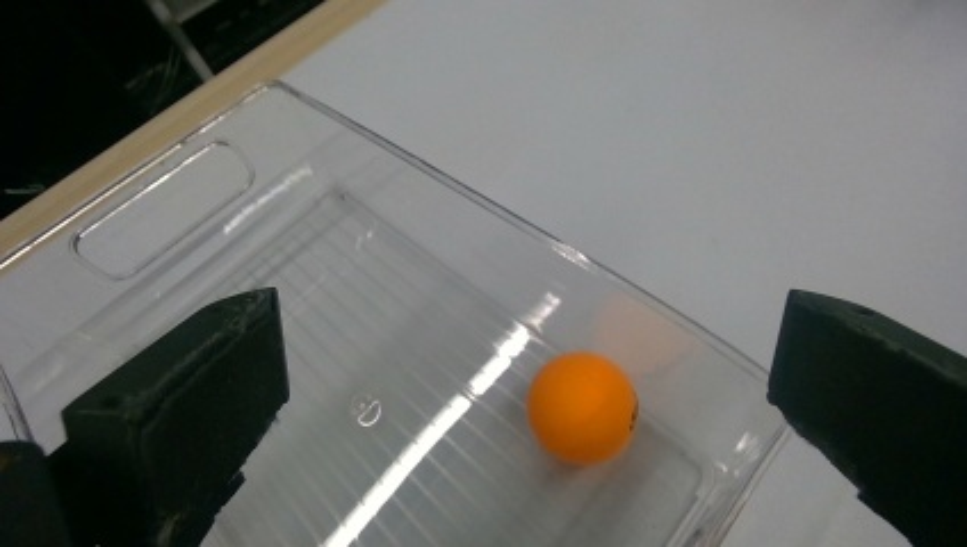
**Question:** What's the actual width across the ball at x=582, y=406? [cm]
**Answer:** About 3.8 cm across.

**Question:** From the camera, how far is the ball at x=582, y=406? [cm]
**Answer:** Roughly 16.8 cm from the viewpoint.

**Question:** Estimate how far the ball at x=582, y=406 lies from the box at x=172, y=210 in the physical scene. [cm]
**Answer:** Just about 28.1 cm.

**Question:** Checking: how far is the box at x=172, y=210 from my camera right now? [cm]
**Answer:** 30.8 cm or so.

